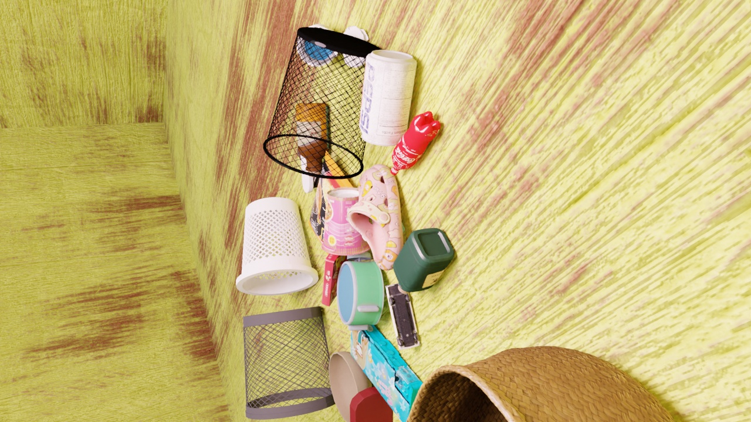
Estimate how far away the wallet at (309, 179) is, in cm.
125.2
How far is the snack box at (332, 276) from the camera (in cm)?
110.1
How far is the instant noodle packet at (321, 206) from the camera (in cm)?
114.6
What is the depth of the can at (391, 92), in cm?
84.9
